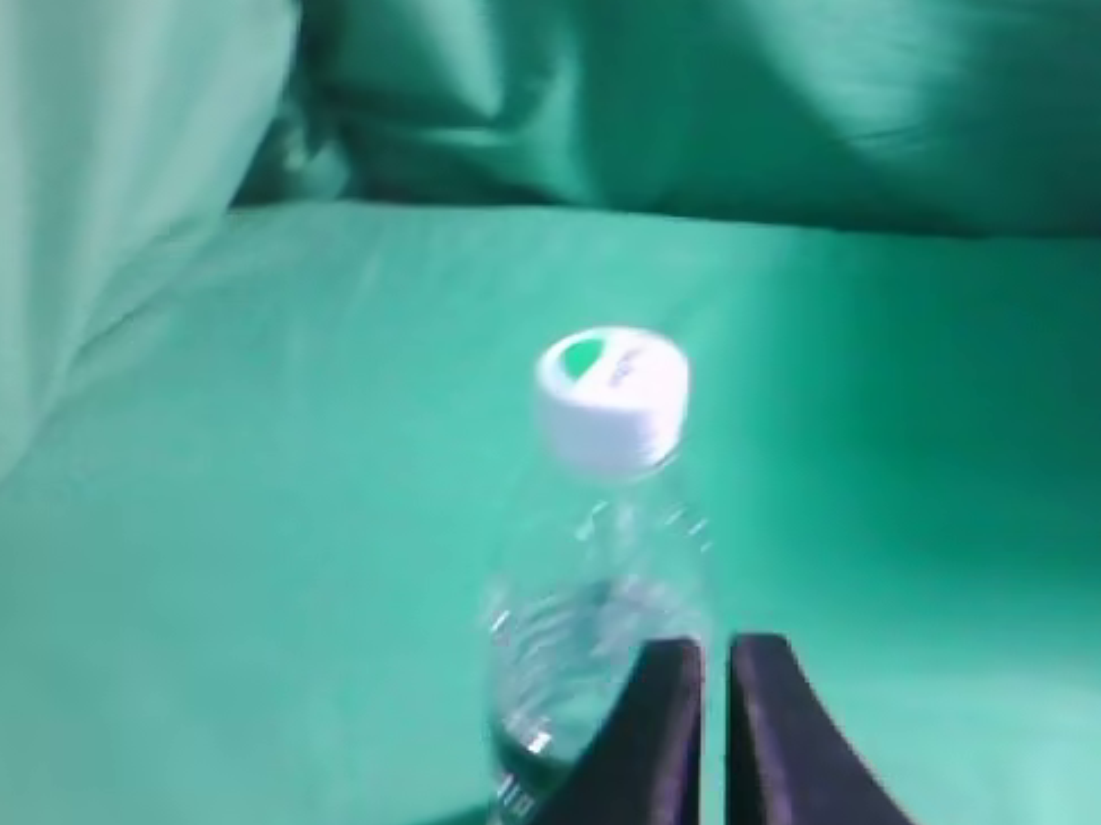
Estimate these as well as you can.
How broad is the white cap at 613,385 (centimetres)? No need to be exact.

Just about 3 cm.

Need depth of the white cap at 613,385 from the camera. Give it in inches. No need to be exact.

Close to 8 in.

